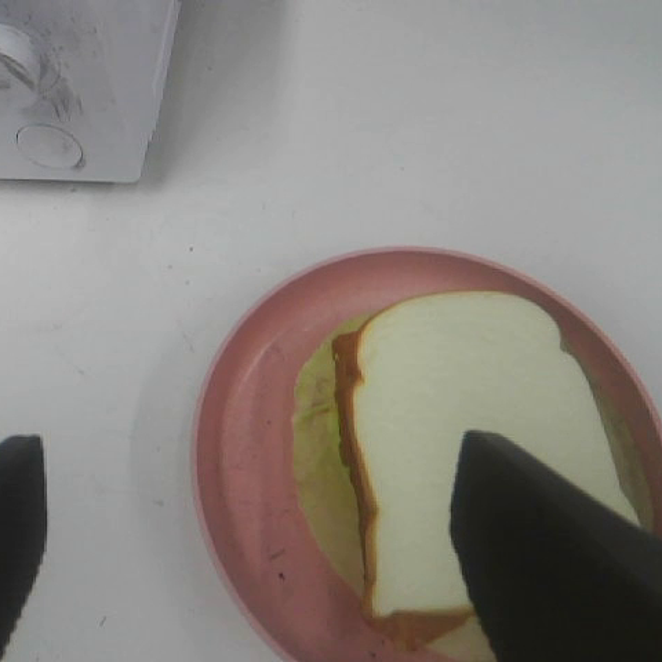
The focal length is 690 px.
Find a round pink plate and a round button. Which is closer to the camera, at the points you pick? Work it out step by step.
Round pink plate: at (299, 606), depth ~ 30.1 cm
Round button: at (43, 144), depth ~ 37.9 cm
Depths: 30.1 < 37.9
Closer to the camera: round pink plate
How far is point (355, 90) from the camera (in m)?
0.454
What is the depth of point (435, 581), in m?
0.261
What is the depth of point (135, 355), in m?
0.369
